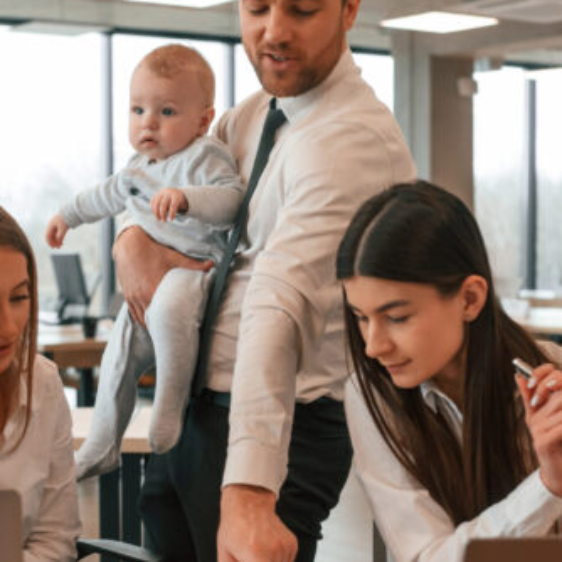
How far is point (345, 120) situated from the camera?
1894 mm

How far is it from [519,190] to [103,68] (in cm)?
436

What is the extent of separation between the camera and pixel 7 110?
33.0 feet

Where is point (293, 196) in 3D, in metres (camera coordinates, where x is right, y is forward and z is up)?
(0.02, 1.86, 0.13)

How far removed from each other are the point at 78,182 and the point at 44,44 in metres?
1.18

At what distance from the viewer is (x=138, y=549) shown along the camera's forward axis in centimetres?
210

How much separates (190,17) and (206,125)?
7.88 metres

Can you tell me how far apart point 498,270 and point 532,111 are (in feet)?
5.27

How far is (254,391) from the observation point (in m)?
1.70

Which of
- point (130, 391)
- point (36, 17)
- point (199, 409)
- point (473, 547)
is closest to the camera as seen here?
point (473, 547)

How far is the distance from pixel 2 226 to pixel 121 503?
1.54m

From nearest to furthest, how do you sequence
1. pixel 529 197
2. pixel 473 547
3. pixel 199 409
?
pixel 473 547 → pixel 199 409 → pixel 529 197

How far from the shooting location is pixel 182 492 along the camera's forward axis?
79.2 inches

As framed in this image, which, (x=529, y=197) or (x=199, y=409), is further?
(x=529, y=197)

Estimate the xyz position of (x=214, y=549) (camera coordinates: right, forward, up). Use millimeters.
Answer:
(-108, 1957, -437)

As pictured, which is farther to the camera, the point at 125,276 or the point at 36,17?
the point at 36,17

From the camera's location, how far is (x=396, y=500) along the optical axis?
1.73 metres

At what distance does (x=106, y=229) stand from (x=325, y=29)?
9035 mm

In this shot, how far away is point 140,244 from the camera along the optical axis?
233cm

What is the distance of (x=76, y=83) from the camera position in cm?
1034

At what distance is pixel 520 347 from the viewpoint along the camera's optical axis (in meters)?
1.82

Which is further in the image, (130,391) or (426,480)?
(130,391)

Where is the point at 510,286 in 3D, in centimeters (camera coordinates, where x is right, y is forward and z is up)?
(176, 941, -5)
